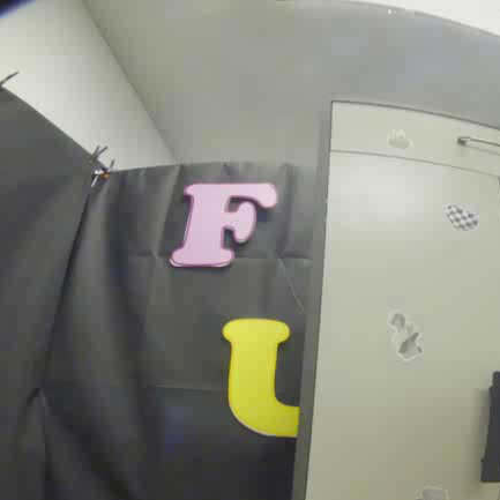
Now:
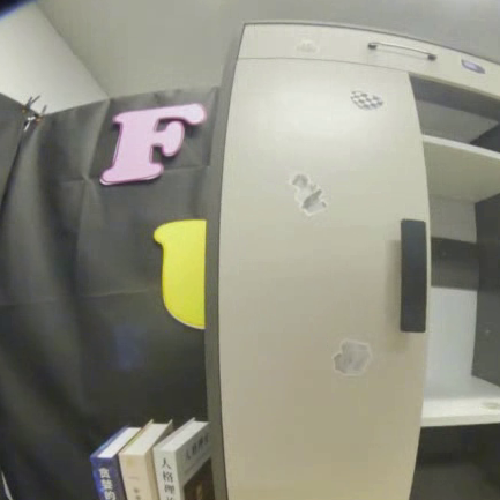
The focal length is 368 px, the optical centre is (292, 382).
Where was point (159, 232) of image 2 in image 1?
[229, 328]
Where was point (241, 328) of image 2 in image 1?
[328, 461]
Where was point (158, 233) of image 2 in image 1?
[228, 329]
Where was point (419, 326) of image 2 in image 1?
[497, 478]
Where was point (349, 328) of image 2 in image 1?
[430, 468]
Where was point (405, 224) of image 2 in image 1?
[497, 376]
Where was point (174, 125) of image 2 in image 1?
[246, 206]
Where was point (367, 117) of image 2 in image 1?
[462, 240]
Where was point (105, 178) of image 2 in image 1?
[175, 258]
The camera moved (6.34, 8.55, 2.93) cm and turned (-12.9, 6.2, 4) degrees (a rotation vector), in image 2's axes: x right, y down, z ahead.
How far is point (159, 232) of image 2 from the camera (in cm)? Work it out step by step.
In image 1: (229, 328)
Lens distortion: too large to triangulate
Depth ≈ 90.2 cm
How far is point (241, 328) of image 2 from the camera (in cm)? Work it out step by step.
In image 1: (328, 461)
Lens distortion: too large to triangulate
Depth ≈ 42.7 cm
